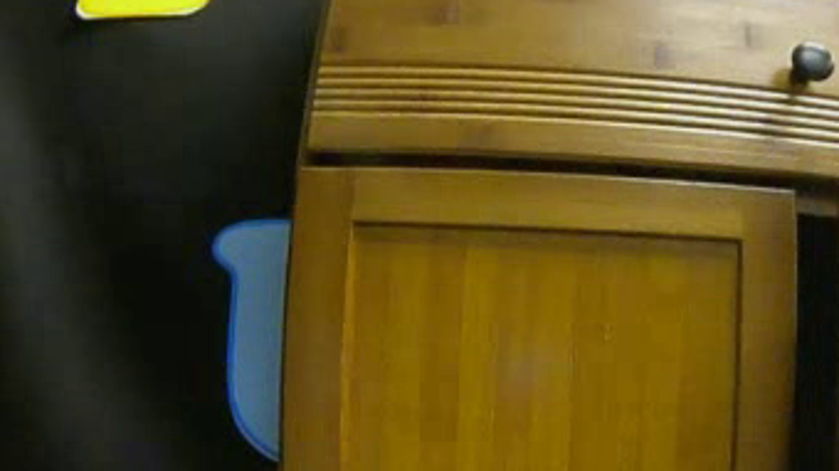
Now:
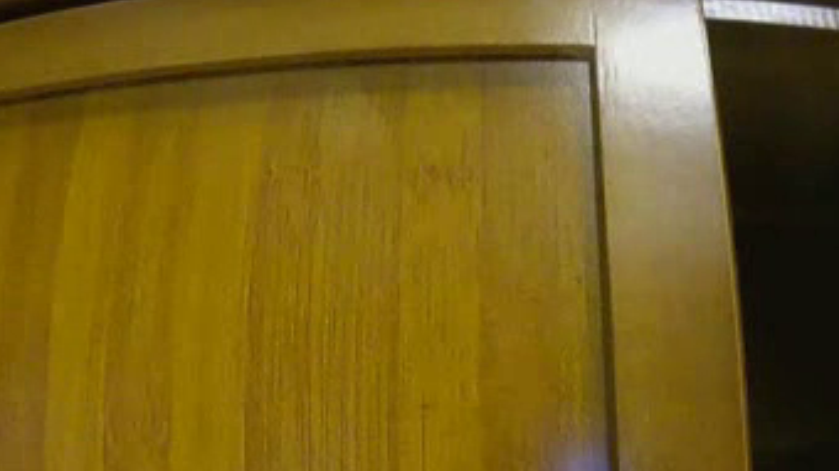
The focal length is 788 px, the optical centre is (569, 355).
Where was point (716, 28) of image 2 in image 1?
[804, 225]
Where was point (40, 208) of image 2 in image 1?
[448, 300]
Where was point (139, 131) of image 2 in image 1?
[506, 263]
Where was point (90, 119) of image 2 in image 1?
[472, 251]
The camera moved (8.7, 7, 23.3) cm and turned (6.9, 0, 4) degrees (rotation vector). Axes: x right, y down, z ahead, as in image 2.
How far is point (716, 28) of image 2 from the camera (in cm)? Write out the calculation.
In image 1: (804, 225)
Lens distortion: too large to triangulate
Estimated depth: about 23.3 cm
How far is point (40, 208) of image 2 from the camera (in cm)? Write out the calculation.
In image 1: (448, 300)
Lens distortion: too large to triangulate
Estimated depth: about 18.7 cm
